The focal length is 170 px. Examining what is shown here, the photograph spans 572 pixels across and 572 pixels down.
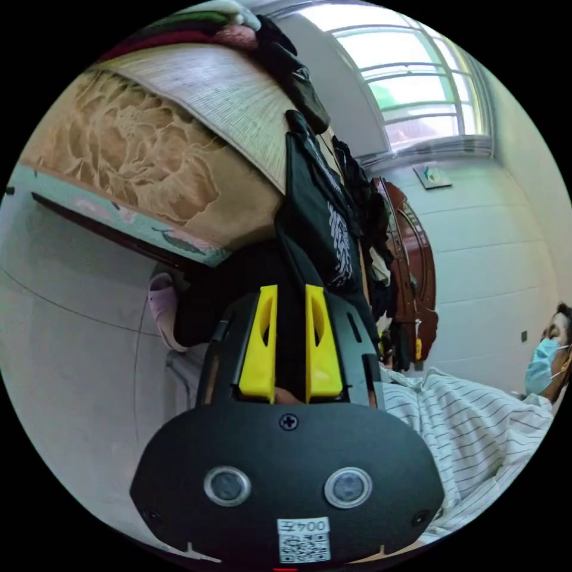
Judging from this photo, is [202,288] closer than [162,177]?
No

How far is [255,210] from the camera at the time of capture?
0.892 ft

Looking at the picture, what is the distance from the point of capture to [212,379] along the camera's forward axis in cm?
6.4

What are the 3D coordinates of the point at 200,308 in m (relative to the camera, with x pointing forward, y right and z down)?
(0.397, -0.225, 0.042)

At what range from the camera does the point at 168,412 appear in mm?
488

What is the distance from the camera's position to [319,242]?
1.246 ft

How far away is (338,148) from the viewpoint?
953 mm

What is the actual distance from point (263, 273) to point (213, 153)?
0.654 feet

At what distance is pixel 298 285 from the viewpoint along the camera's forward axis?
0.796 feet

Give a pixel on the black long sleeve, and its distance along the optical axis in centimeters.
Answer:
(325, 221), 41.9 centimeters

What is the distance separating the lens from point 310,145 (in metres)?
0.46

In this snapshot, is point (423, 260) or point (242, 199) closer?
point (242, 199)

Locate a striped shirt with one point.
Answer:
(476, 428)

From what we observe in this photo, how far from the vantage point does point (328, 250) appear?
0.41m

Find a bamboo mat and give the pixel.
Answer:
(226, 101)

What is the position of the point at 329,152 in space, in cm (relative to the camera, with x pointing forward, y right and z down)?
(76.4, 24.3, -80.8)

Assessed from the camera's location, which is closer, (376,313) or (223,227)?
(223,227)

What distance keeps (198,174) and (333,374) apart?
0.28 meters

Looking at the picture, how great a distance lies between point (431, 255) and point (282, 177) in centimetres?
210.4

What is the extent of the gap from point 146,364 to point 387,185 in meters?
3.24
